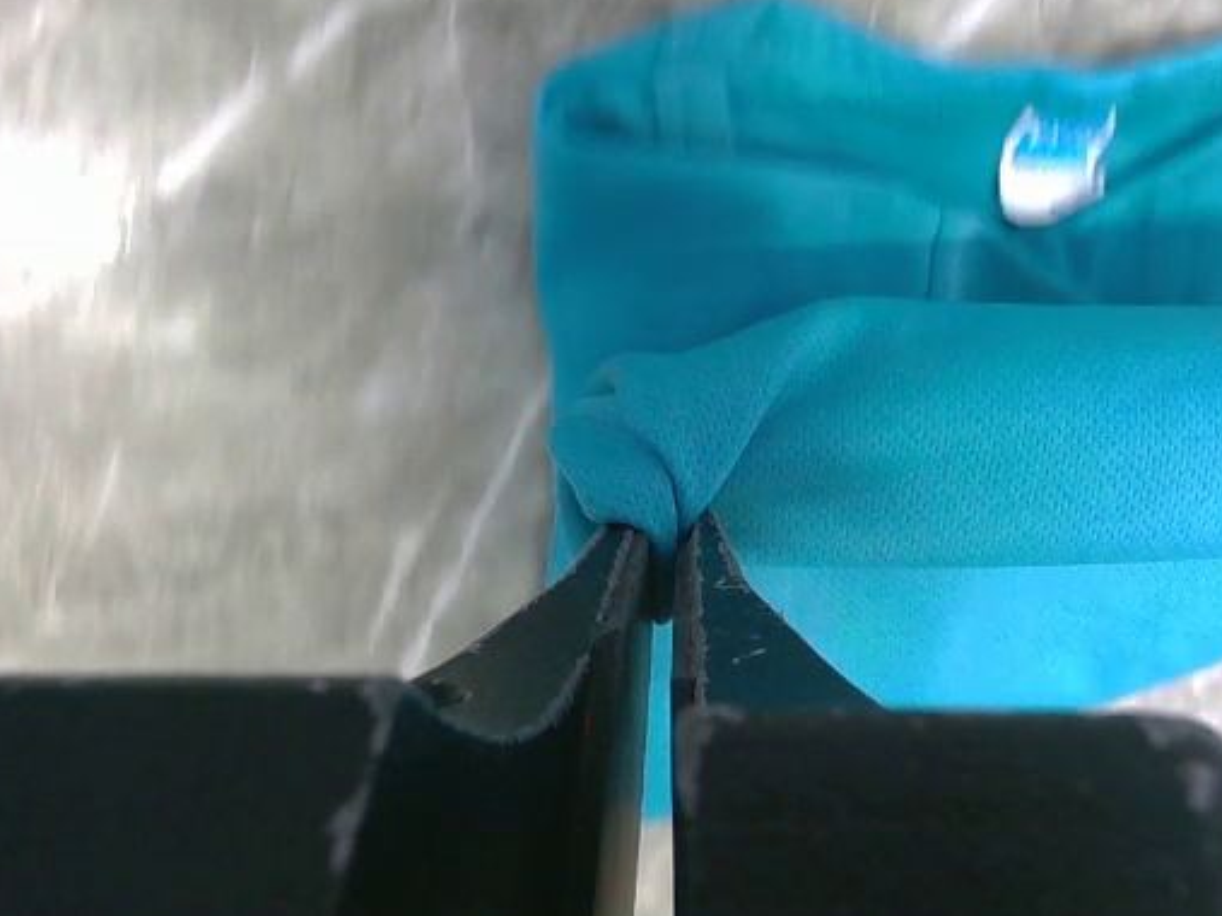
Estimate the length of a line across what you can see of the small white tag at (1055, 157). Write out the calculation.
Actual size ~ 2.2 cm
Edges: (1054, 221), (1057, 122)
Size in the image = sqrt((1057 - 1054)**2 + (221 - 122)**2) = 99 px
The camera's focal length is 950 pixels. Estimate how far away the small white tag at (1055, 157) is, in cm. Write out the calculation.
Distance = focal length * actual size / size in the image = 950 * 2.2 / 99 = 21.1 cm
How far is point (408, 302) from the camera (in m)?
0.179
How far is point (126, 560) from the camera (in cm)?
18.4
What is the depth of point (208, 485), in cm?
18.3
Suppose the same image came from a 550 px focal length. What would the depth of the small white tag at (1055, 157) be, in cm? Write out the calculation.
Distance = focal length * actual size / size in the image = 550 * 2.2 / 99 = 12.2 cm
